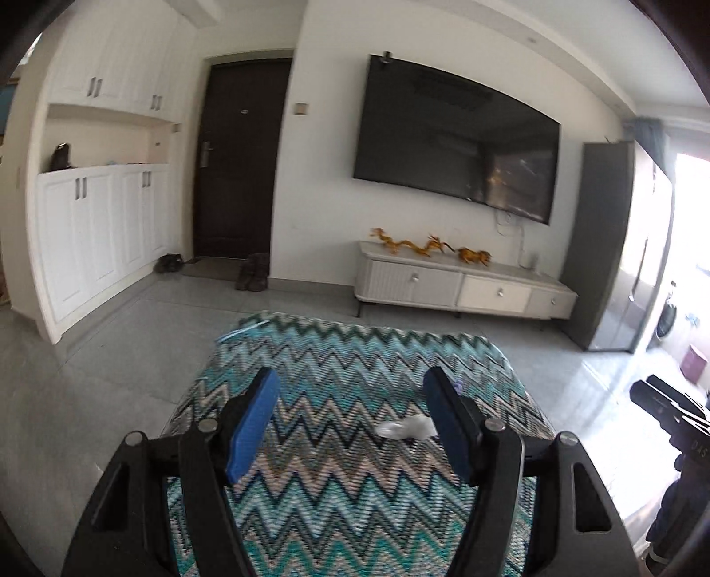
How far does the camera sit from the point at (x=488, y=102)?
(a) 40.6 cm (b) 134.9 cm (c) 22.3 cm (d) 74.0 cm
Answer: b
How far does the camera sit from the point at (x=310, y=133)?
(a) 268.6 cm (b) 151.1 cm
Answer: b
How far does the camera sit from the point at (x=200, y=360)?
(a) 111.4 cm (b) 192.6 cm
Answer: a
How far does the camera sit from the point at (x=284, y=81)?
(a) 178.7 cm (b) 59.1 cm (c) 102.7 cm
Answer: a
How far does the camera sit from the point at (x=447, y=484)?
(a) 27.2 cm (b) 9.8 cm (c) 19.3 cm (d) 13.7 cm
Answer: a
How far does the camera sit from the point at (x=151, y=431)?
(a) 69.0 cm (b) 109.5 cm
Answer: a
